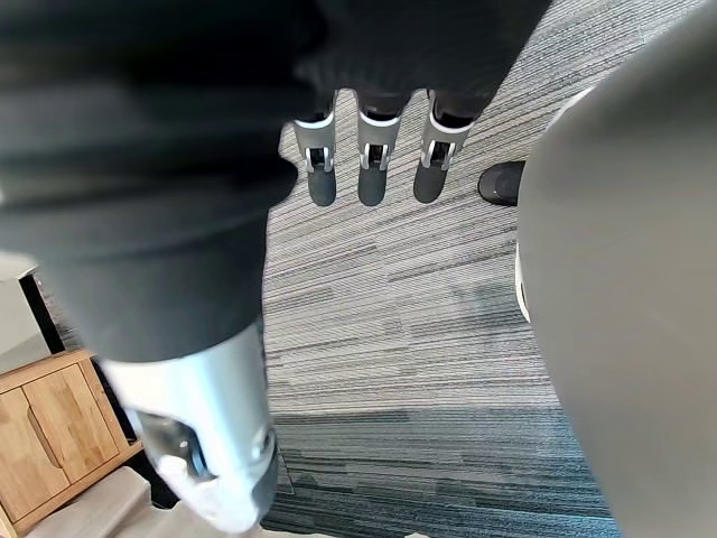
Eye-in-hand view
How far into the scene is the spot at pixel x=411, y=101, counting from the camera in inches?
23

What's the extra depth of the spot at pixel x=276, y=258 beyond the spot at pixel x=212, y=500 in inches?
27

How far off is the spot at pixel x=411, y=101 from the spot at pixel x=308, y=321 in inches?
19

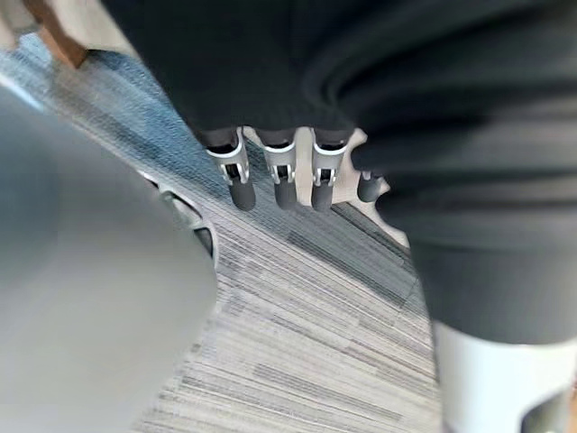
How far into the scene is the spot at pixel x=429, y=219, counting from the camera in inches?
2

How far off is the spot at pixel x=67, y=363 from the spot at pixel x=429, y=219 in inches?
6

